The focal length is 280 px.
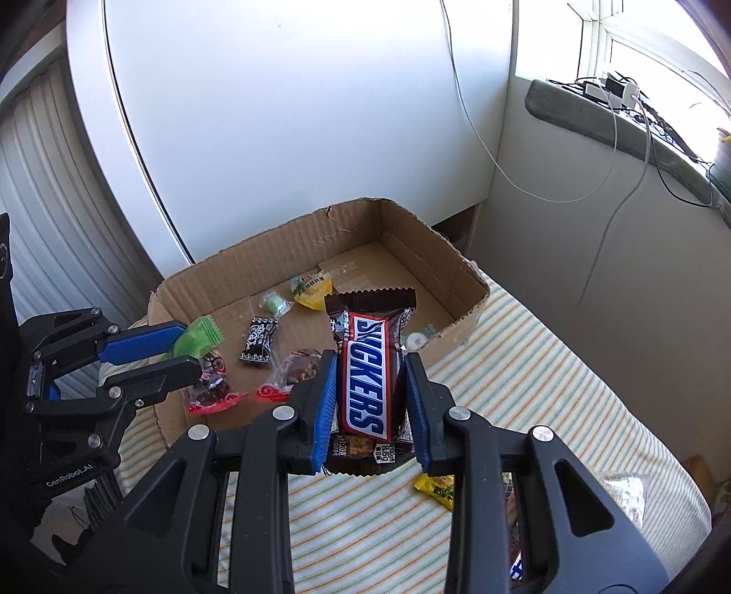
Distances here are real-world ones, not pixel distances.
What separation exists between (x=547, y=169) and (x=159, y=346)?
2.057 feet

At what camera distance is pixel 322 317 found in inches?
10.12

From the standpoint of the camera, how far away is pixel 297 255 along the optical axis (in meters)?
0.28

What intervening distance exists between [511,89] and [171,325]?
2.107 feet

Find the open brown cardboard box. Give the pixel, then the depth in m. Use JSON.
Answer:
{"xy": [462, 265], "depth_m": 0.217}

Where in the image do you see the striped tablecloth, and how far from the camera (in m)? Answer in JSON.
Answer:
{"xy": [549, 367], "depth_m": 0.209}

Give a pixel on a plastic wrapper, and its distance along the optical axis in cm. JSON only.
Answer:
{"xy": [368, 378], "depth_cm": 10.4}

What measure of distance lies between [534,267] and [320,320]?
1.772 ft

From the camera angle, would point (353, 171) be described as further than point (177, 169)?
Yes

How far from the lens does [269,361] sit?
8.73 inches

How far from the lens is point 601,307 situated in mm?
435

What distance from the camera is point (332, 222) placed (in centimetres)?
28.4

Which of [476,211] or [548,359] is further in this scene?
[476,211]

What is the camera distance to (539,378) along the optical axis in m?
0.20

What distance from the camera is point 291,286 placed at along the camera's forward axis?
0.883 ft

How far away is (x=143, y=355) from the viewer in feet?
0.39

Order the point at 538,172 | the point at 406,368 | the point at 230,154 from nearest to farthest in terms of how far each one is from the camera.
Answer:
the point at 406,368
the point at 230,154
the point at 538,172

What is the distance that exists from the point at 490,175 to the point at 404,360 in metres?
0.60

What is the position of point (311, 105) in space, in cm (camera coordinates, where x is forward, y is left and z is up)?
(26.6, 6.2, 20.6)

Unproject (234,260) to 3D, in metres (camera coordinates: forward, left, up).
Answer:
(0.248, 0.127, 0.027)
